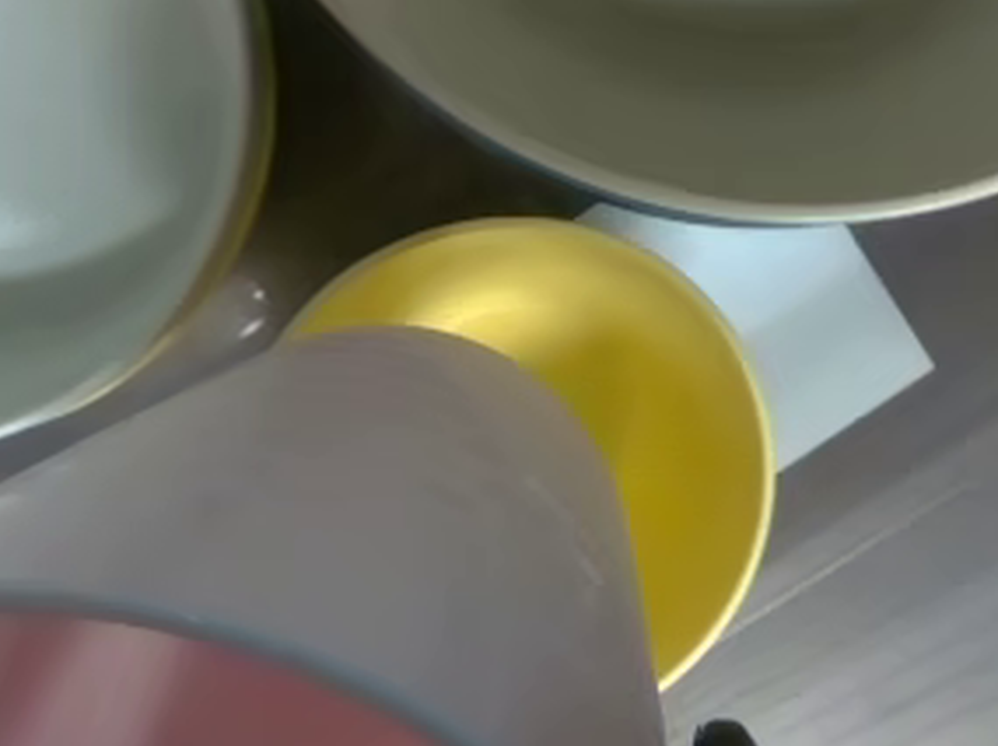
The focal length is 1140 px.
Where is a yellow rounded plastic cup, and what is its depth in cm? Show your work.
Pixel: (565, 299)
Edge pixels: (416, 238), (757, 560)
Apparent size = √((757 − 416)² + (560 − 238)²) = 469 px
True size ≈ 6.6 cm
Depth = focal length × true size / apparent size = 1140 × 6.6 / 469 = 16.0 cm
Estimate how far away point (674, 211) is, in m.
0.152
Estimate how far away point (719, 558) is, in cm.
16.4
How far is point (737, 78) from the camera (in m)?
0.204
